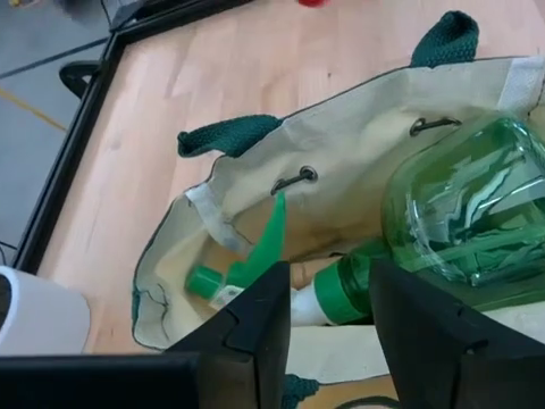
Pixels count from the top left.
The green spray bottle at <471, 216> and the spot at <359, 24>: which is further from the camera? Reply in plain English.
=> The spot at <359, 24> is further away.
How long would a straight line from the spot at <478, 119> to the green spray bottle at <471, 216> be, in centimetres? No need to be exact. Reply in plain English.
=> My estimate is 4 centimeters.
i need the depth for the spot at <357, 362>
(Unit: centimetres) No need to be exact. Reply in plain English.
=> Maybe 13 centimeters.
